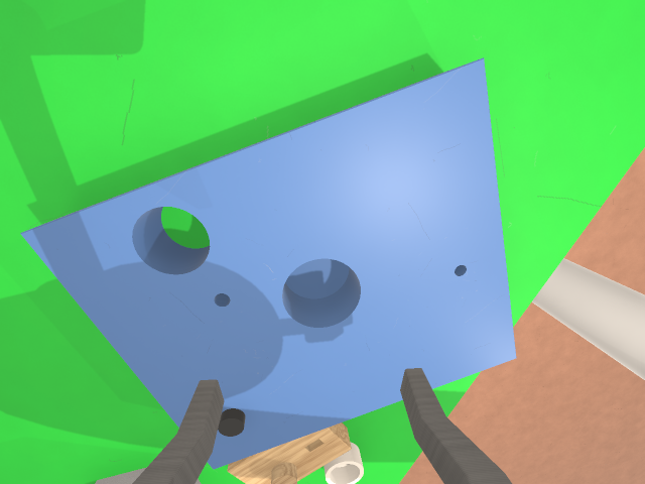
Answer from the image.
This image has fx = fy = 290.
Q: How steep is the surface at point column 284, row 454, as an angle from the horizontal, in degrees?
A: 0
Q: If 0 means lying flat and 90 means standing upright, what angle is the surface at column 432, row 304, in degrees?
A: 0
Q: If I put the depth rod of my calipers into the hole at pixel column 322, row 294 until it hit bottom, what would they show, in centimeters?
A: 3
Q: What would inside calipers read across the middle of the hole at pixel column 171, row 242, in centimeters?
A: 3
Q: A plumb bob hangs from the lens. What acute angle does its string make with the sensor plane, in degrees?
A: 68
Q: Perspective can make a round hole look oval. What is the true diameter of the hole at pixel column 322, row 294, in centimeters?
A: 4
